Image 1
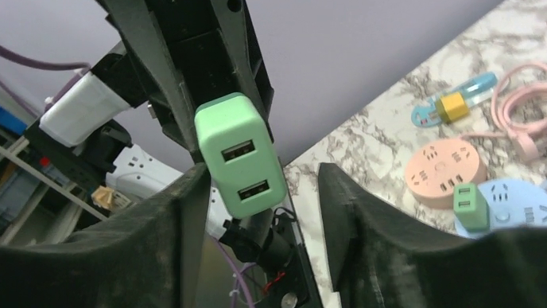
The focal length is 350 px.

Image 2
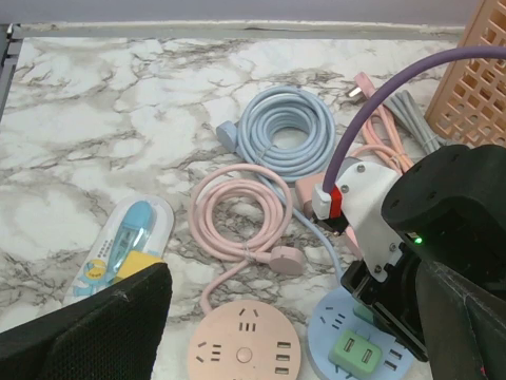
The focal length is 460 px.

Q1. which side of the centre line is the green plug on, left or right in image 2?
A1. Right

